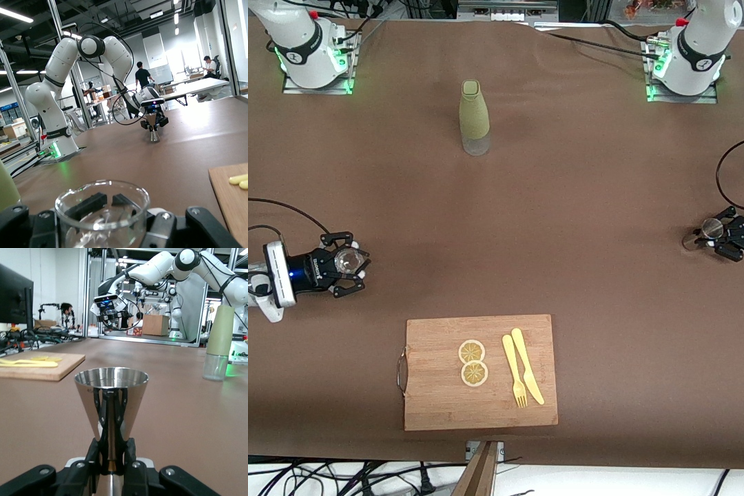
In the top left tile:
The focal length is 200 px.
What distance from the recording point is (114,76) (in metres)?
1.01

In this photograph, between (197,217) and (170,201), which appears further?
(170,201)

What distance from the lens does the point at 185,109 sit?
4.586ft

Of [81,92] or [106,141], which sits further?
[81,92]

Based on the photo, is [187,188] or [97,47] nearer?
[187,188]

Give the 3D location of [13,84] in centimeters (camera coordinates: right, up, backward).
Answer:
(-102.5, 36.2, -185.5)

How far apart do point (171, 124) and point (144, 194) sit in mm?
1010

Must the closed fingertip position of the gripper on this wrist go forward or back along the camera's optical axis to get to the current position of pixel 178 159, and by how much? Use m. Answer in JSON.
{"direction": "forward", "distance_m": 0.478}

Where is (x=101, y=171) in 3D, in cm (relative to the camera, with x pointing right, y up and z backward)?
(-8.1, -17.0, -71.9)

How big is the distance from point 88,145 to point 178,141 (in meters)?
0.57

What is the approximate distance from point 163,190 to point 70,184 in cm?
34.3

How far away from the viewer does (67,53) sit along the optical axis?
3.023 feet

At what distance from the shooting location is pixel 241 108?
40.74 inches

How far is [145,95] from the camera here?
104.3 centimetres

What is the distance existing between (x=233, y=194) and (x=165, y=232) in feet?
1.14

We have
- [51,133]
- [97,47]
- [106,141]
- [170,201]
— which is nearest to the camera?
[170,201]

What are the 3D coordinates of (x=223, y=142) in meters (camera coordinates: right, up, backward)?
(0.333, -0.064, -0.668)

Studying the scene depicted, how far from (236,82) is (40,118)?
1259mm

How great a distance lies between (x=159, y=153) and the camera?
2.416 ft

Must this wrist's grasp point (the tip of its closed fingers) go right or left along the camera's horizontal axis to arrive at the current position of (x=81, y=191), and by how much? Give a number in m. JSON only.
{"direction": "left", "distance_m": 0.020}

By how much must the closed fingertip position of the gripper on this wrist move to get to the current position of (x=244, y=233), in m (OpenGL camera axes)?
(0.186, -0.101, -0.125)

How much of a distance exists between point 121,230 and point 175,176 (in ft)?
1.58

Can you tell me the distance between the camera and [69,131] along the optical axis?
1.05 metres

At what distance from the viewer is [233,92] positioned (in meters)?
1.37

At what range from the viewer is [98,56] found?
936mm

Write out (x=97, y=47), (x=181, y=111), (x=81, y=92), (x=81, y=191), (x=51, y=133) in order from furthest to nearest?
(x=81, y=92), (x=181, y=111), (x=51, y=133), (x=97, y=47), (x=81, y=191)

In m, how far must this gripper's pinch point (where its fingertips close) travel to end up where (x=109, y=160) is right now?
0.65
